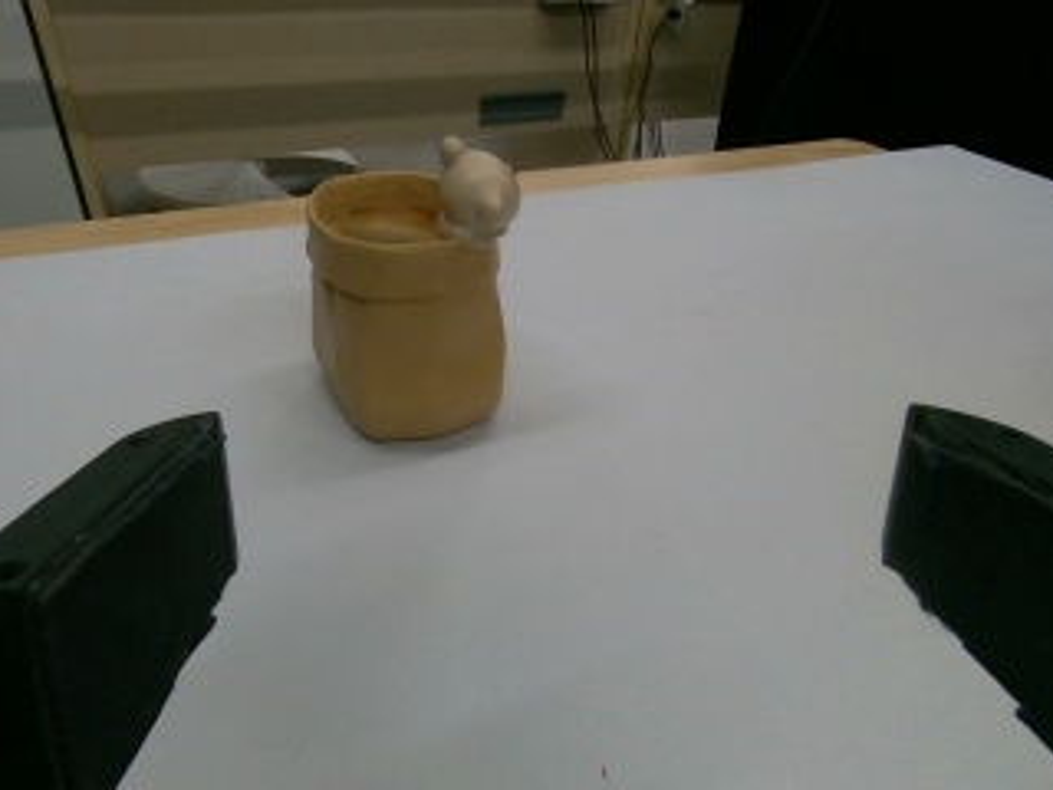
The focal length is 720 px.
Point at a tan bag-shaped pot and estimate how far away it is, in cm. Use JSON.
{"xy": [409, 304], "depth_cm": 24.1}
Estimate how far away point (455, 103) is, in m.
1.50
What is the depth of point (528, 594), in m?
0.22
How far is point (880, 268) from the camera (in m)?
0.42
